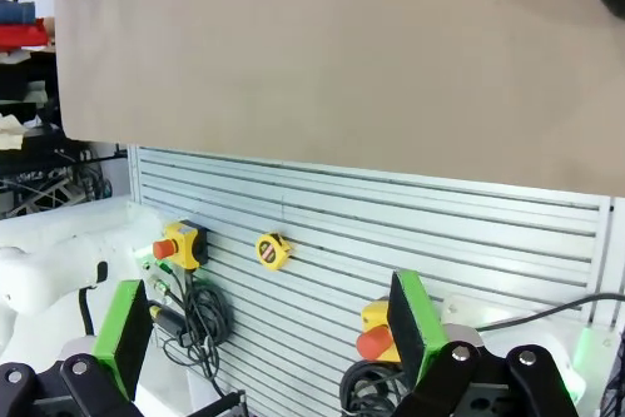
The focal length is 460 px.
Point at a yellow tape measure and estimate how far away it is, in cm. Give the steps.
Position in the image: (274, 249)
Endpoints: (259, 238), (283, 262)
Apparent span = sqrt((283 - 259)**2 + (262 - 238)**2) = 34 px
Actual span ~ 5.8 cm
Depth = focal length * actual span / apparent span = 460 * 5.8 / 34 = 78.5 cm
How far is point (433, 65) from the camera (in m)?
0.385
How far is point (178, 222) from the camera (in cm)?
94.7
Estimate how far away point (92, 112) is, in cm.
90.2
